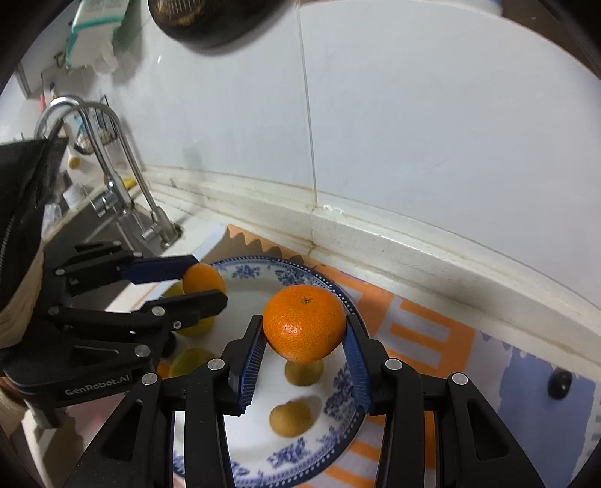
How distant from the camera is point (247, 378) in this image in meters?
0.076

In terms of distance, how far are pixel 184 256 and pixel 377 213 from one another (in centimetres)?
16.7

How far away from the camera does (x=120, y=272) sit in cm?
12.0

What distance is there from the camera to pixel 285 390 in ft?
0.487

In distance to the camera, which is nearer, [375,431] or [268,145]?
[375,431]

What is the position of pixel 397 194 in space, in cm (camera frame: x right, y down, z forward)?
(7.8, -5.3, 17.7)

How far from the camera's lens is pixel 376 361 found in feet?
0.258

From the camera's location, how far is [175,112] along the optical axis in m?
0.254

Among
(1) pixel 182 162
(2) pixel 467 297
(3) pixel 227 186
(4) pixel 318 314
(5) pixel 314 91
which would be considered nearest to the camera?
(4) pixel 318 314

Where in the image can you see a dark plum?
[559, 382]

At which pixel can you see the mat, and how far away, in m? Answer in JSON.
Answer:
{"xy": [417, 330], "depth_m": 0.170}

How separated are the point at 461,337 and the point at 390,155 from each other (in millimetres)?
162

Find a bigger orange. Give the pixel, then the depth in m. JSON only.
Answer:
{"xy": [303, 321], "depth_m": 0.100}

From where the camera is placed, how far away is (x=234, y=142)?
0.240m

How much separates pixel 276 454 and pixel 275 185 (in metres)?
0.254

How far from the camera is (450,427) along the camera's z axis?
0.150 feet

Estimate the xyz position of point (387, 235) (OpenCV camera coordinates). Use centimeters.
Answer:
(7.5, -2.0, 19.9)

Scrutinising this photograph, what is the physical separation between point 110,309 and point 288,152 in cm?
29.1

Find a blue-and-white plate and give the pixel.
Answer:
(315, 280)

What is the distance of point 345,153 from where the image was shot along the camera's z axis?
17.9cm

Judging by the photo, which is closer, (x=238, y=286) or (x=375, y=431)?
(x=375, y=431)
